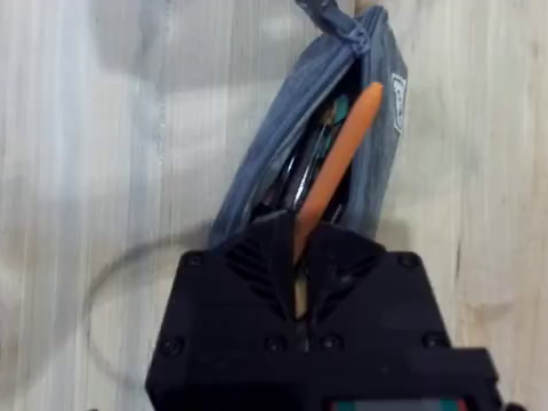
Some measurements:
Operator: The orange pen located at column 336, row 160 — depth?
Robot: 193 millimetres.
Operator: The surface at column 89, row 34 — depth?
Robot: 310 millimetres.
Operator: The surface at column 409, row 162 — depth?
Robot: 314 millimetres.
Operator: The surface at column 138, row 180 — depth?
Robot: 311 millimetres.
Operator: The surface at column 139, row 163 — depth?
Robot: 311 millimetres.
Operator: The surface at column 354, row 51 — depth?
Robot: 226 millimetres.
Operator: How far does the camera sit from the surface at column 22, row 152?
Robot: 310 millimetres.
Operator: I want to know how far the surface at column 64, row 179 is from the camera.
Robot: 311 millimetres.
